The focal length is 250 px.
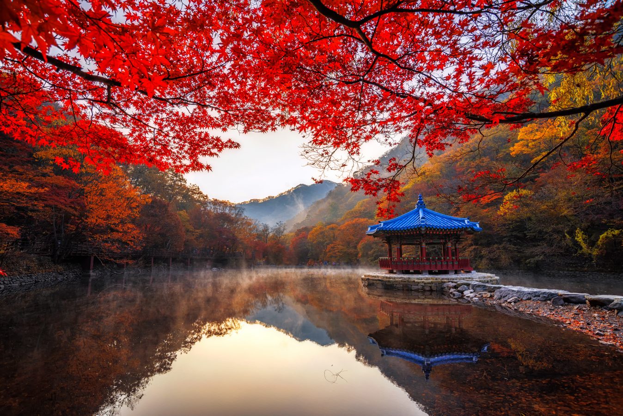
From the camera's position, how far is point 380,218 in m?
29.9

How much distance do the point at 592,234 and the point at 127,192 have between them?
30041 millimetres

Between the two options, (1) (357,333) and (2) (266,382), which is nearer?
(2) (266,382)

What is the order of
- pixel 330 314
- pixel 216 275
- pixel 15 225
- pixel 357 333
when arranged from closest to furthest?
pixel 357 333 → pixel 330 314 → pixel 15 225 → pixel 216 275

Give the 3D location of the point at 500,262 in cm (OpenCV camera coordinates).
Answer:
(1391, 402, 1869)

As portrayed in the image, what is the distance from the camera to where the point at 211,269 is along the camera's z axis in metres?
31.2

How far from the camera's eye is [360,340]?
5.17 m

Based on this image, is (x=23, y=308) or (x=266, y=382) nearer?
(x=266, y=382)

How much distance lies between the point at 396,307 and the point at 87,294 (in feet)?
41.0

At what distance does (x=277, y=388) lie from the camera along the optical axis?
348 centimetres

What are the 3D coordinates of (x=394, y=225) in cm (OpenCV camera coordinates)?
(443, 95, 1352)

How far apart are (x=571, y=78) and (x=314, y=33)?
17.8 feet

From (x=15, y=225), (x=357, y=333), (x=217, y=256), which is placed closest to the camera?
(x=357, y=333)

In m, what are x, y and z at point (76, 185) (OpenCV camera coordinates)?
(-14.36, -1.37, 15.52)

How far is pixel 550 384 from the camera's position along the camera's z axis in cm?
306

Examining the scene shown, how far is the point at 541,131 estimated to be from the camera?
844cm

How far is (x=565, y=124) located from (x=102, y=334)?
11491 millimetres

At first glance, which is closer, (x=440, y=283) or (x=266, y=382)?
(x=266, y=382)

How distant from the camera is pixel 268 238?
4419 cm

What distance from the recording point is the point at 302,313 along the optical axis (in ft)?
26.1

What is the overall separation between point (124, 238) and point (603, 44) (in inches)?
926

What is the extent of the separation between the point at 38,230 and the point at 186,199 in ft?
73.0

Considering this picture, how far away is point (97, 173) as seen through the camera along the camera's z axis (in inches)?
687
